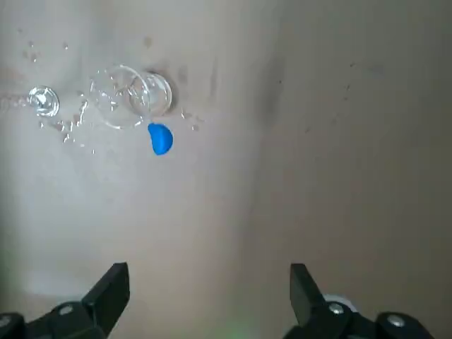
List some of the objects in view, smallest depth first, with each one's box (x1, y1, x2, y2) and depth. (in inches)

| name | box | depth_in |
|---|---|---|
| blue plastic object | [148, 123, 173, 155] | 12.8 |
| clear glass cup | [90, 64, 172, 129] | 20.4 |

